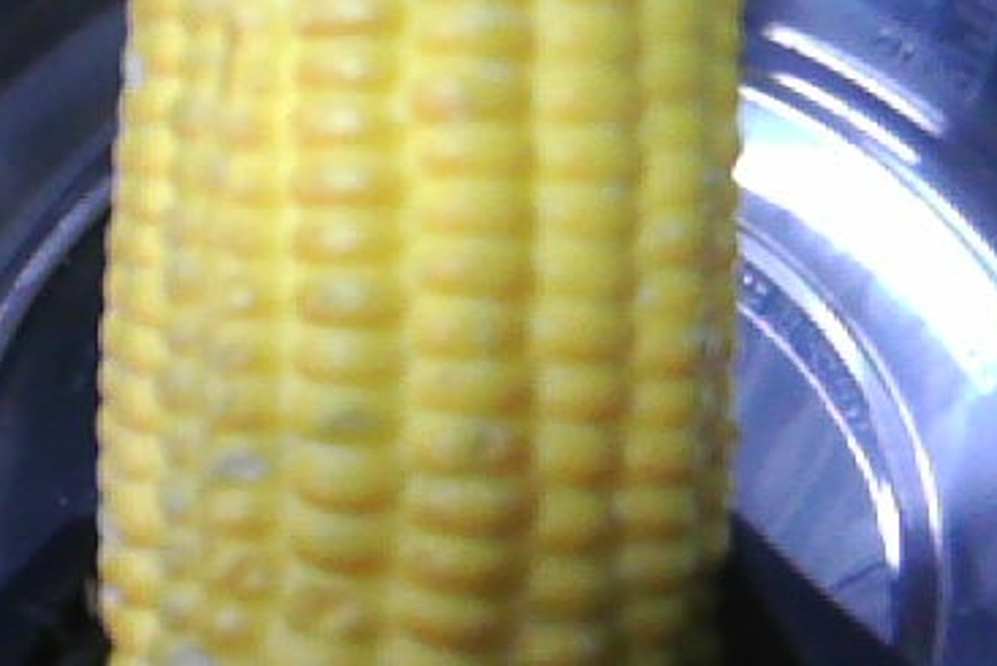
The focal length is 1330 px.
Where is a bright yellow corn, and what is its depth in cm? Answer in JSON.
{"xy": [422, 275], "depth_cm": 7.9}
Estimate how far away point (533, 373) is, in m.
0.080
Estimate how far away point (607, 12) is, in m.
0.081
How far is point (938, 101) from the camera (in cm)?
20.1
